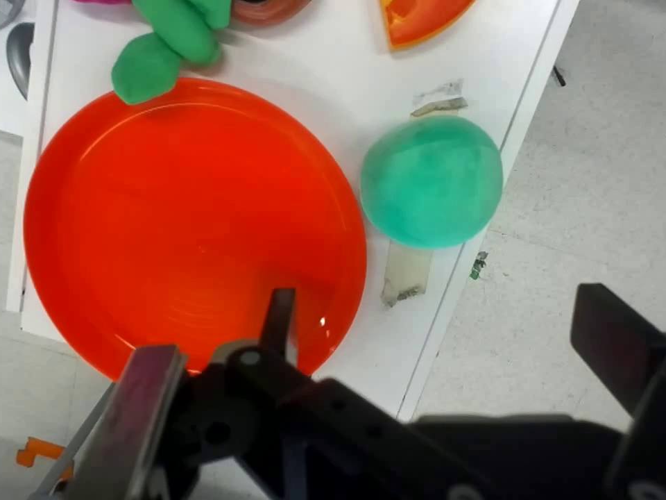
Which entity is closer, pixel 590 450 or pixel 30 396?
pixel 590 450

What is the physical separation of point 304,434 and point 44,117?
10.47 inches

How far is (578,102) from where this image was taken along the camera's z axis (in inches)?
40.69

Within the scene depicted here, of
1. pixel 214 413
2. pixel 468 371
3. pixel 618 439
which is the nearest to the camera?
pixel 618 439

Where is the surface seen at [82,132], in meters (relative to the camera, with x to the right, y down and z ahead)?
(-0.130, -0.061, 0.269)

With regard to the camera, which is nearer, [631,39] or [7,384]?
[631,39]

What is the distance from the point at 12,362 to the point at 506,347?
4.128 feet

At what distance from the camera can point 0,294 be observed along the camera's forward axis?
1283 mm

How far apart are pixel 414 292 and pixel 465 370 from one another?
1046mm

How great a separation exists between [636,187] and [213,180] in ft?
3.533

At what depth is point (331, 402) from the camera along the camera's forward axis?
92mm

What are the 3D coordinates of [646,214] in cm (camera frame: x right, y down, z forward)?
(68.2, -7.8, 109.3)

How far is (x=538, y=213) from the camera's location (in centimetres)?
111.7

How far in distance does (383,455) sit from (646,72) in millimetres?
1178

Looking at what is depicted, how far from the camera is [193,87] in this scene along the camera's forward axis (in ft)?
0.840

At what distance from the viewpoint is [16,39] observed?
0.495m

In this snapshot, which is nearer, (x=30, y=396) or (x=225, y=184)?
(x=225, y=184)

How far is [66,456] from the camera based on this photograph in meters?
1.134

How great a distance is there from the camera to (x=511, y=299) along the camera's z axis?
1.189 m

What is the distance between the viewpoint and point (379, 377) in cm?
31.0

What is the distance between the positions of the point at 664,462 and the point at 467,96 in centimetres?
22.0

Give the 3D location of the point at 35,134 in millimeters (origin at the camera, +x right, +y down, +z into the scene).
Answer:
(-162, -63, 282)

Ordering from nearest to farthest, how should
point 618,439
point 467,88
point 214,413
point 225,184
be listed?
point 618,439 → point 214,413 → point 467,88 → point 225,184
